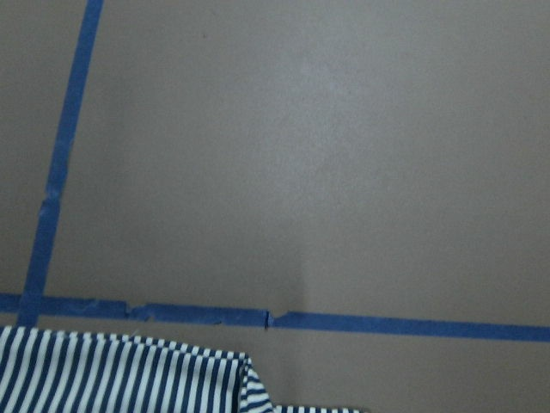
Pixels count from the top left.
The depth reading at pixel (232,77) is 0.27 m.
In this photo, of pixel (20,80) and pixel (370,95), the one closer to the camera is pixel (20,80).
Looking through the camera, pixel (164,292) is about 0.22 m away.
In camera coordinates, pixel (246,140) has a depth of 0.26 m.
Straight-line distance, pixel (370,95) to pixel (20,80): 0.23 m.
